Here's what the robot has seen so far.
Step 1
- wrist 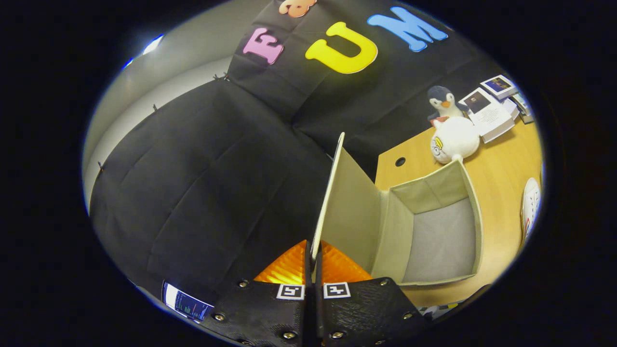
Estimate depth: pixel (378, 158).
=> 90.2 cm
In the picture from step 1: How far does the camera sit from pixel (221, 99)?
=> 77.2 cm
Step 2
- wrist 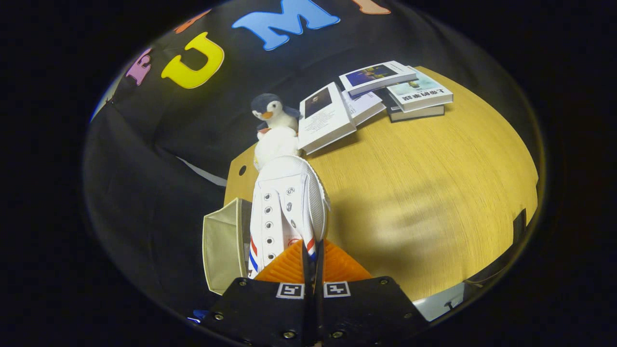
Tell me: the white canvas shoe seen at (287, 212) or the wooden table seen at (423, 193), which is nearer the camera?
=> the white canvas shoe
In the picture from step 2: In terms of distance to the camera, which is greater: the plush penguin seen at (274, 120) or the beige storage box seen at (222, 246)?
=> the plush penguin
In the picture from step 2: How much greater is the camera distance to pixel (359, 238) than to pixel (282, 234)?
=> 16.3 cm
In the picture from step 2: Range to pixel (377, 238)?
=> 28.1 cm
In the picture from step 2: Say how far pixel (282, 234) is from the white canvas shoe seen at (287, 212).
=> 2.5 cm
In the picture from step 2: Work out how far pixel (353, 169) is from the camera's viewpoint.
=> 38.2 cm
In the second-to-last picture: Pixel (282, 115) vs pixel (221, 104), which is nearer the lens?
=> pixel (221, 104)
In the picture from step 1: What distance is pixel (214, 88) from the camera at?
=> 76.4 cm
